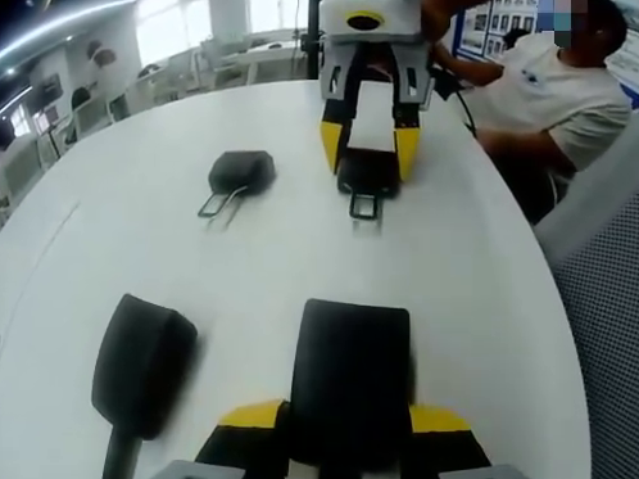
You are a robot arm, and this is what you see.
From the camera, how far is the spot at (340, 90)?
0.225 metres
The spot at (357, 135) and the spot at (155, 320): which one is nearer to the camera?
The spot at (155, 320)
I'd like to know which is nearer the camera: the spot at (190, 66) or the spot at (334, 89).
The spot at (334, 89)
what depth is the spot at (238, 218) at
0.218 metres
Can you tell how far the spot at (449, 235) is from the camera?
0.193 metres
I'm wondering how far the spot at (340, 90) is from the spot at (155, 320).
0.232 metres
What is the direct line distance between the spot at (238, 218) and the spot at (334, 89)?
0.149 metres
